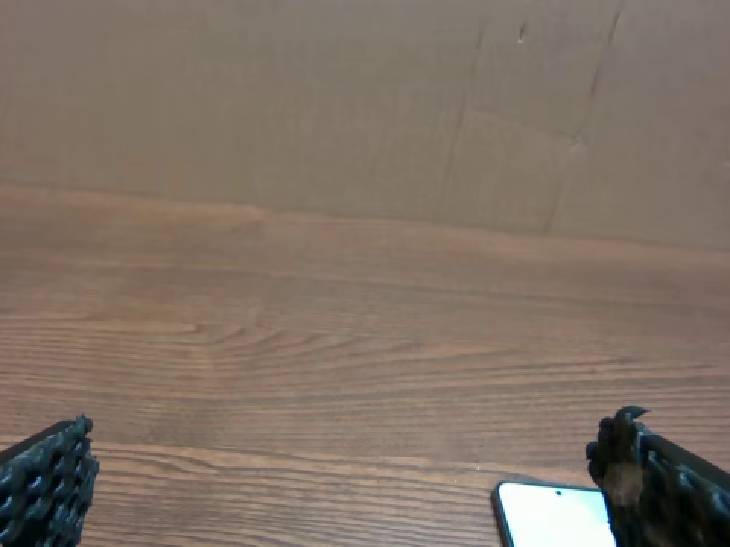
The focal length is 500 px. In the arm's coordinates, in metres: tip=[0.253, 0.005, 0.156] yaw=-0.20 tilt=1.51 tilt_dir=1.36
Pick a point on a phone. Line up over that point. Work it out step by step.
Phone: pixel (549, 514)
Going straight down, the gripper lands: below the picture
Offset right in the picture: about 0.145 m
Offset up in the picture: about 0.106 m
Picture right, in the arm's axes = (cos(yaw), sin(yaw)) = (cos(-0.20), sin(-0.20)) = (0.980, -0.199)
Picture up, in the arm's axes = (-sin(yaw), cos(yaw)) = (0.199, 0.980)
Move = offset right * picture right + offset up * picture up = 0.145 * (0.980, -0.199) + 0.106 * (0.199, 0.980) = (0.163, 0.075) m
New position = tip + move = (0.253, 0.005) + (0.163, 0.075) = (0.416, 0.080) m
Distance to move = sqrt(0.163^2 + 0.075^2) = 0.179 m
Lined up before moving (within 0.02 m)? 0.179 >= 0.02, so no
